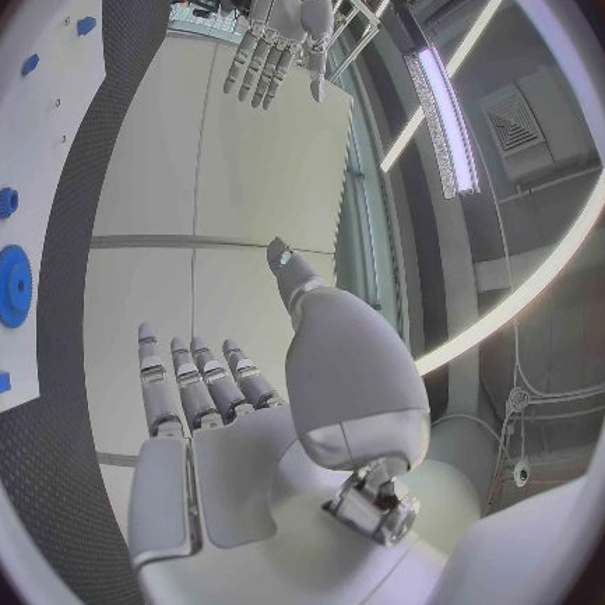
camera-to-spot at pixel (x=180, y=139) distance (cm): 78.5
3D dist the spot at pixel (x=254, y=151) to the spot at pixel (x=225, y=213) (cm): 35.3
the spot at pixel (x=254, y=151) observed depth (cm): 97.4
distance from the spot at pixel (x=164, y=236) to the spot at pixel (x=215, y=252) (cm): 30.6
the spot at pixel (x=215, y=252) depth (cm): 98.5
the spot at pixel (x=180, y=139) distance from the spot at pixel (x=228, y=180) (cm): 36.4
